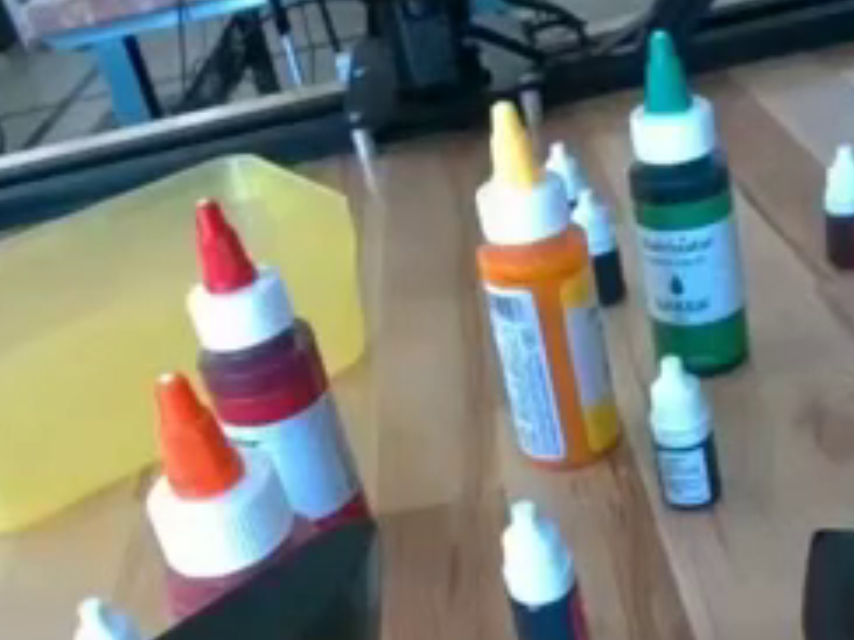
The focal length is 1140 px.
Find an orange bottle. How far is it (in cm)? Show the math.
Pixel: (540, 278)
Edge pixels: (500, 102), (577, 465)
Size in pixels = √((577 - 500)² + (465 - 102)²) = 371 px
Real size ≈ 12.1 cm
Distance = focal length × real size / size in pixels = 1140 × 12.1 / 371 = 37.2 cm
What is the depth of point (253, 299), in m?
0.30
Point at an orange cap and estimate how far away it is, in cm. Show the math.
Pixel: (204, 466)
Edge pixels: (158, 378), (216, 493)
Size in pixels = √((216 - 158)² + (493 - 378)²) = 129 px
Real size ≈ 2.6 cm
Distance = focal length × real size / size in pixels = 1140 × 2.6 / 129 = 23.0 cm
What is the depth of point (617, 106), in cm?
69.9
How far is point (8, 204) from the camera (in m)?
0.74
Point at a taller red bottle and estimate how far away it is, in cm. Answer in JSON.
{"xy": [267, 389], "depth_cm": 30.7}
